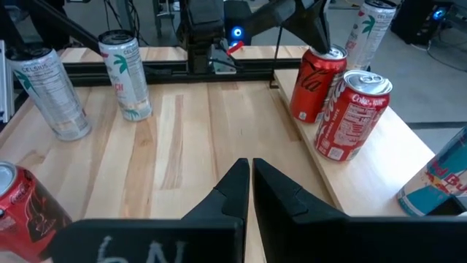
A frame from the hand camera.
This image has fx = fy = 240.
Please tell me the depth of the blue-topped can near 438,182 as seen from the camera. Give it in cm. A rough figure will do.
Roughly 25 cm

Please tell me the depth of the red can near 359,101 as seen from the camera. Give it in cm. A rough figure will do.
Roughly 28 cm

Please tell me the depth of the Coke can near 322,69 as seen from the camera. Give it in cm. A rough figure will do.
Roughly 34 cm

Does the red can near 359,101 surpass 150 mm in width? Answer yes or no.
No

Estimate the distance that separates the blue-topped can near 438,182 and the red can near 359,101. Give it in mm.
Roughly 118 mm

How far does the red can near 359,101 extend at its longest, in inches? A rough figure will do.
Roughly 5 in

